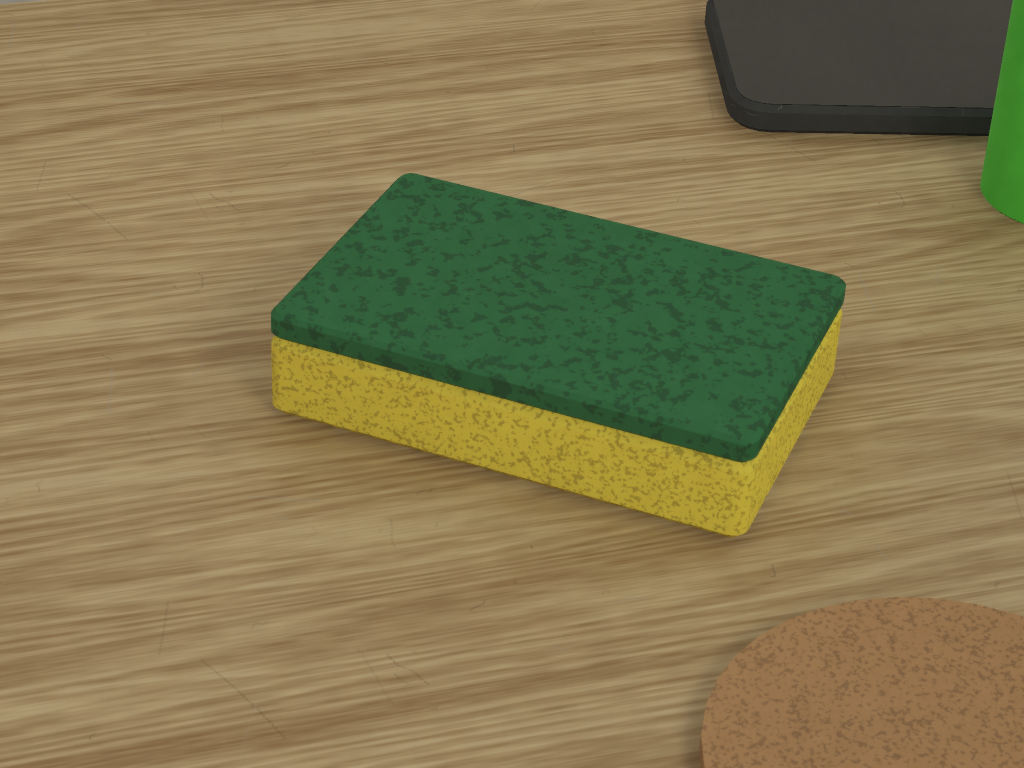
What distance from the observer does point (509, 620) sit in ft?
1.48

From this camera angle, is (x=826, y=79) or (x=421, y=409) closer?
(x=421, y=409)

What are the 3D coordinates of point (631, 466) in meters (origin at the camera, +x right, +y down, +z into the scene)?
(0.024, 0.017, 0.472)

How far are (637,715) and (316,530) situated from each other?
81mm

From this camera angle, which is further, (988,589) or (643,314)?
(643,314)

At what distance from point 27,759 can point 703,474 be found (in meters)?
0.14

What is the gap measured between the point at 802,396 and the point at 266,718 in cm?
14.0

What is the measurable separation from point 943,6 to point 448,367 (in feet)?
0.85

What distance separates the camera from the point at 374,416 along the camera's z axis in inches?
19.37

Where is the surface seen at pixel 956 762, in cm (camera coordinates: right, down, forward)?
(7.9, 6.8, 41.6)

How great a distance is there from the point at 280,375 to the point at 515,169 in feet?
0.41

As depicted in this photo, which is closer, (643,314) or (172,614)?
(172,614)

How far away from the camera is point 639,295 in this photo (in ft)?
1.65

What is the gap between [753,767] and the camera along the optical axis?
1.355 ft

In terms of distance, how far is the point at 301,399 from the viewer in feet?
1.63

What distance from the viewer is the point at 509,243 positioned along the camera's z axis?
0.52 meters

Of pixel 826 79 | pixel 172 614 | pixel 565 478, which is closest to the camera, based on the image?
pixel 172 614

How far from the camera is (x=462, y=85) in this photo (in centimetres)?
63.6

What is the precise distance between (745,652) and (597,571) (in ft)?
0.13

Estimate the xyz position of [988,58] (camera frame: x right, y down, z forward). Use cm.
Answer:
(13.2, -9.0, 64.5)

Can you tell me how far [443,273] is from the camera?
1.658 feet

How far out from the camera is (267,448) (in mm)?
493

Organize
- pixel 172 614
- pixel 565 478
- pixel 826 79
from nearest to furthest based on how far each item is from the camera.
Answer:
pixel 172 614 < pixel 565 478 < pixel 826 79
